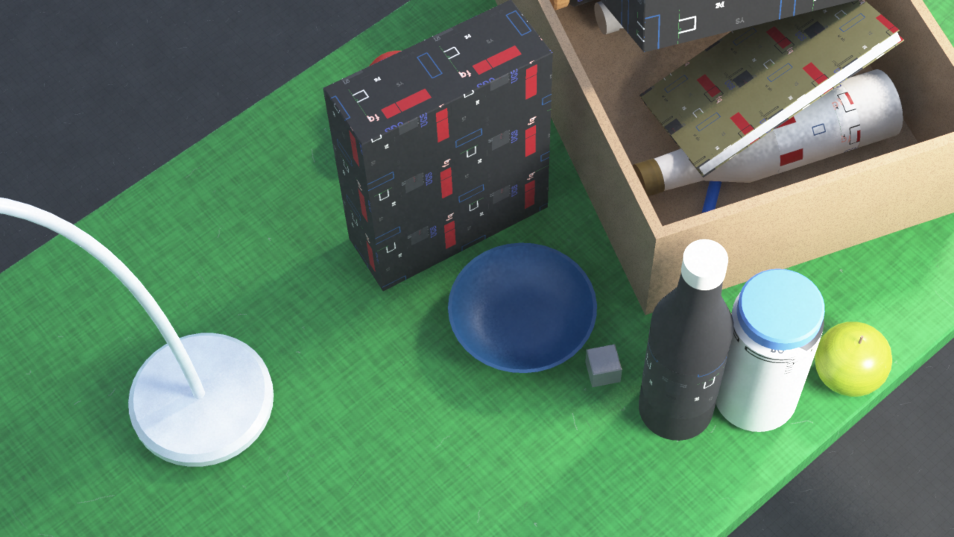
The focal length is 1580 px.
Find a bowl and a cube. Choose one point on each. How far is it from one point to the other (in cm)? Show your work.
Bowl: pixel (522, 307), depth ~ 130.9 cm
Cube: pixel (603, 365), depth ~ 125.8 cm
Gap in the image plane ~ 7.7 cm
Depth gap = 130.9 - 125.8 = 5.1 cm
Straight-line distance = sqrt(gap in the image plane**2 + depth gap**2) = sqrt(7.7**2 + 5.1**2) = 9.2 cm
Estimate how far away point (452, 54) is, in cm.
118.0
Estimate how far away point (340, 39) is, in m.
2.252
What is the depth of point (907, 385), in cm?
195.6
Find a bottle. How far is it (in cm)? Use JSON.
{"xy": [797, 138], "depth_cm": 132.4}
